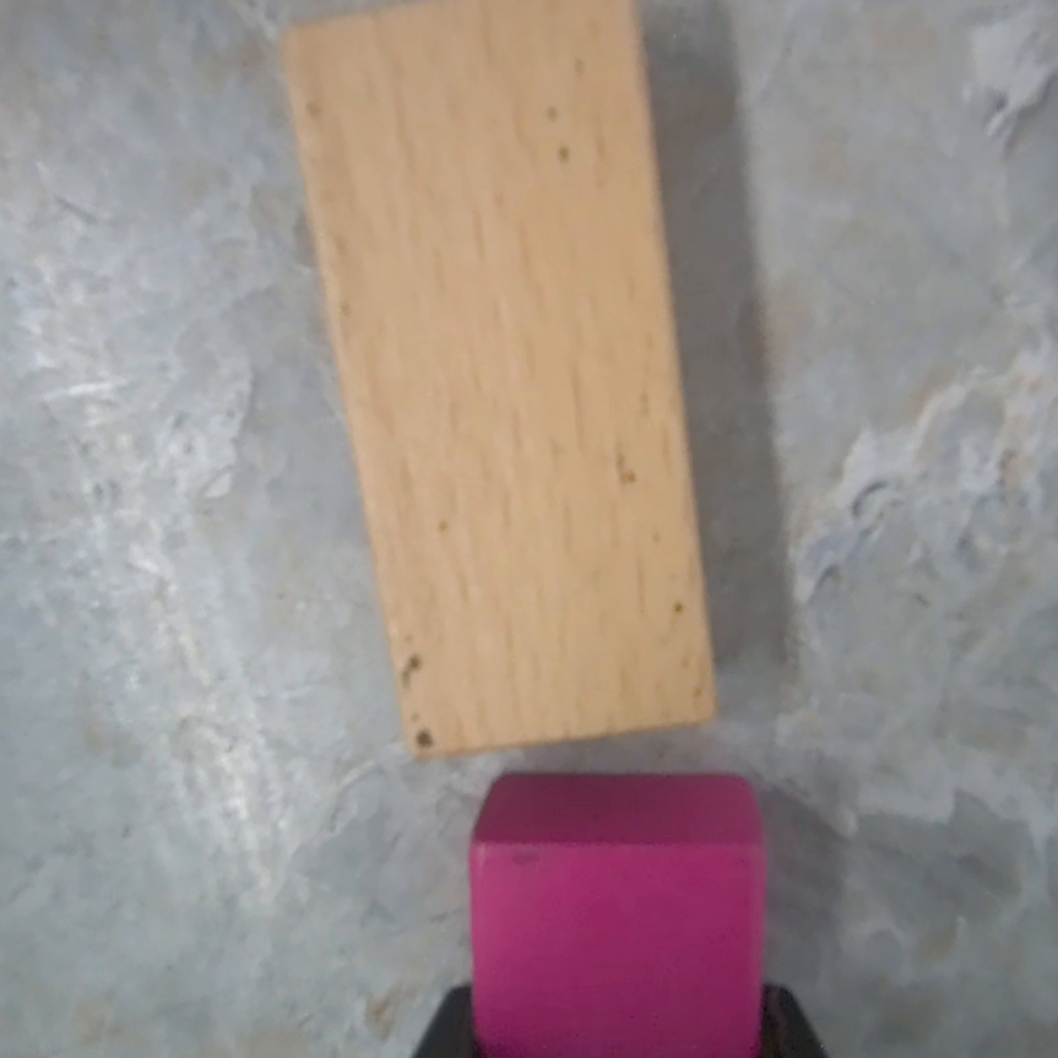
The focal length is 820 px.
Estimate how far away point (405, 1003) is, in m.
0.102
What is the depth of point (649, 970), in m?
0.078
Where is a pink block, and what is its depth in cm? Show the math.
Location: (611, 862)
Endpoints: (477, 1037), (758, 1037)
Size in pixels = 758 - 477 = 281 px
True size ≈ 2.7 cm
Depth = focal length × true size / size in pixels = 820 × 2.7 / 281 = 7.9 cm
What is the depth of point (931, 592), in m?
0.092
